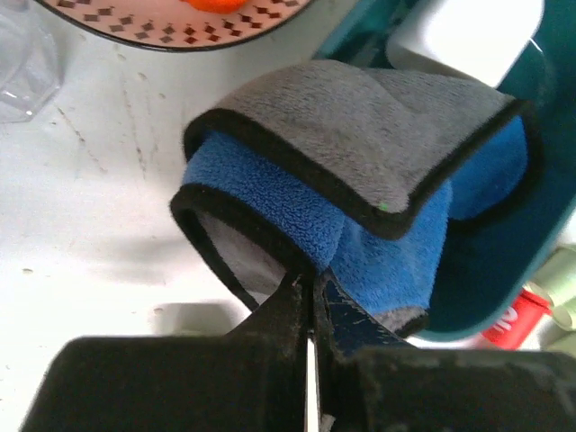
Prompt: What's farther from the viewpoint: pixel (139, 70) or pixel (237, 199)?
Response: pixel (139, 70)

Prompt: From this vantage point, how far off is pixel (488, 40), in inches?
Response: 7.8 in

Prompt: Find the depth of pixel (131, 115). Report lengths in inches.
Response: 7.9 in

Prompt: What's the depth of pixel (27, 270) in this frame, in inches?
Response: 7.6 in

